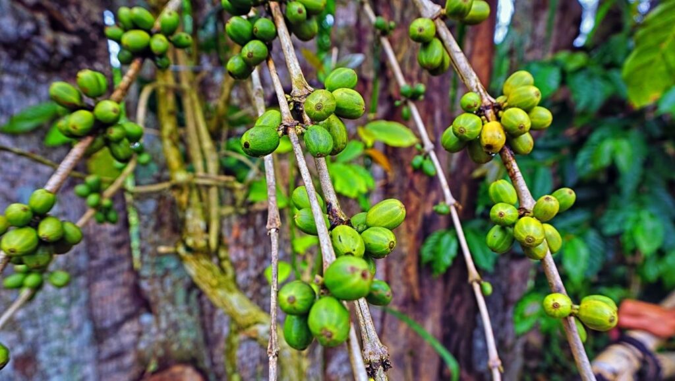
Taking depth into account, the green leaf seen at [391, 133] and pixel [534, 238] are nineteen centimetres apart.
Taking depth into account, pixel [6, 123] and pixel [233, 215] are nineteen centimetres apart.
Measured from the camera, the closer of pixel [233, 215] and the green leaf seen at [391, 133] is the green leaf seen at [391, 133].
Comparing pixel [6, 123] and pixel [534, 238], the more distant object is pixel [6, 123].
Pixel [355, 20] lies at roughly forty-seven centimetres from the camera.
